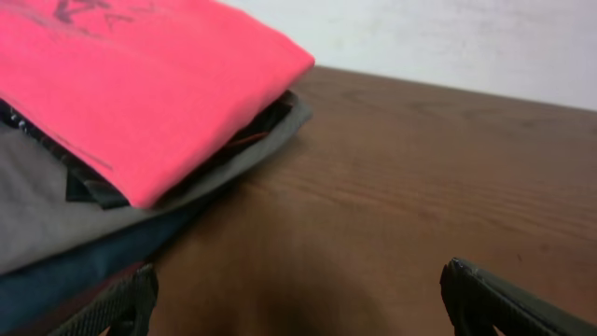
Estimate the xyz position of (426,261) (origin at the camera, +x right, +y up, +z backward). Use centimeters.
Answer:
(11.5, -8.6, -27.7)

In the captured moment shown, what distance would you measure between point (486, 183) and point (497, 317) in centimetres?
35.6

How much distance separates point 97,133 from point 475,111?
55.1cm

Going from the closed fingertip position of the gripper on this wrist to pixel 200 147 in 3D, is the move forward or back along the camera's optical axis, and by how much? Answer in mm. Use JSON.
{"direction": "forward", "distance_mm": 77}

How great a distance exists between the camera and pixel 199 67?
197 mm

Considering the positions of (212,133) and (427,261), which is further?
(427,261)

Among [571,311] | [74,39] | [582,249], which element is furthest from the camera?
[582,249]

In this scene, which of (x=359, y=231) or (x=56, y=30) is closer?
(x=56, y=30)

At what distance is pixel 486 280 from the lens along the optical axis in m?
0.076

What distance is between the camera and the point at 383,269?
0.872 feet

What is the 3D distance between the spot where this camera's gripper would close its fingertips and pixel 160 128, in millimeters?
121

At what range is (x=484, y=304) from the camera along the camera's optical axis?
75 millimetres

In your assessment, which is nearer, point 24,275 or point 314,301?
point 24,275

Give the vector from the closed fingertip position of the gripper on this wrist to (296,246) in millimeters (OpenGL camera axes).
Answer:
(-3, -36, -177)

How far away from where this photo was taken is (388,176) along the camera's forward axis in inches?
14.19

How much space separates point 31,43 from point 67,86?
41 mm

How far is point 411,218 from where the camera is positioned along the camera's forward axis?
12.39 inches

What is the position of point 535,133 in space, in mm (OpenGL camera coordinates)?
(384, 58, -490)

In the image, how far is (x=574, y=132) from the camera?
1.675ft

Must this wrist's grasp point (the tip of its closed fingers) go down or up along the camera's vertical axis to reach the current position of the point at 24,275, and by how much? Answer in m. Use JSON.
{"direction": "down", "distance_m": 0.020}

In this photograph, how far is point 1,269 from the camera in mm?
137

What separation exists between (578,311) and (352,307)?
201 mm

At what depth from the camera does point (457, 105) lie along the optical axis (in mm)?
530

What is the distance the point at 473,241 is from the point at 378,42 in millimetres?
382

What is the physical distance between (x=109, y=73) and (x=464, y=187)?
37.0 centimetres

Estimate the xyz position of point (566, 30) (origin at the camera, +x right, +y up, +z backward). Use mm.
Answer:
(441, 230, -499)

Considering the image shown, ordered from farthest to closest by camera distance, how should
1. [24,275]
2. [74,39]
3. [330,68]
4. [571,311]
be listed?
[330,68], [571,311], [74,39], [24,275]
